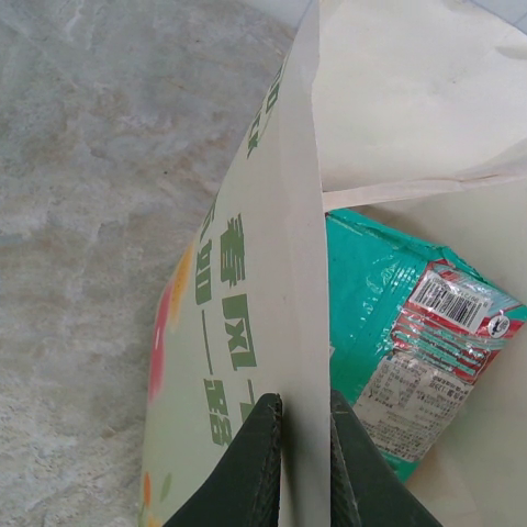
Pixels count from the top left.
Question: Toward the paper bag at pixel (x=496, y=148), does the teal packet at pixel (x=421, y=324) need to move up or down in the image?
Answer: up

Question: State whether the gripper appears to the left or right of the teal packet at pixel (x=421, y=324) in the photo.
Answer: left

Question: Along the horizontal axis, is the end effector left of the paper bag at pixel (x=496, y=148)?
Answer: yes

Question: Is 20 cm of forward travel too little to carry the fingertips to the point where they line up with the teal packet at pixel (x=421, y=324)?
Answer: no

